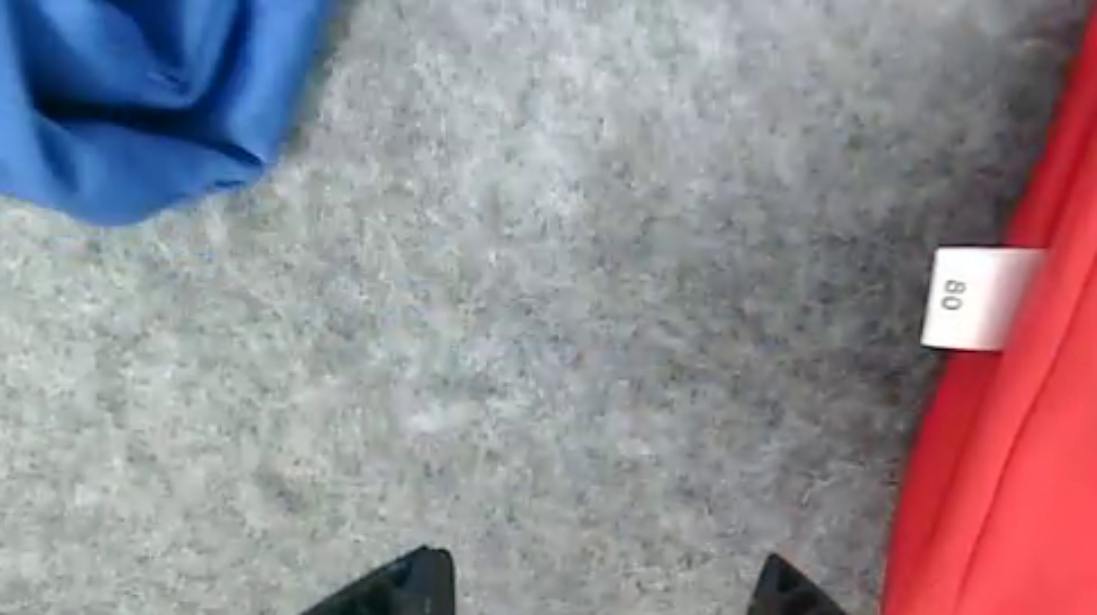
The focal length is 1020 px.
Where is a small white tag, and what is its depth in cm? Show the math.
Position in the image: (978, 295)
Endpoints: (978, 351), (988, 247)
Size in pixels = sqrt((988 - 978)^2 + (351 - 247)^2) = 104 px
Actual size: about 1.5 cm
Distance = focal length * actual size / size in pixels = 1020 * 1.5 / 104 = 14.7 cm
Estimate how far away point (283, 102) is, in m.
0.145
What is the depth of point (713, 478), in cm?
17.9
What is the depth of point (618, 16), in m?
0.151
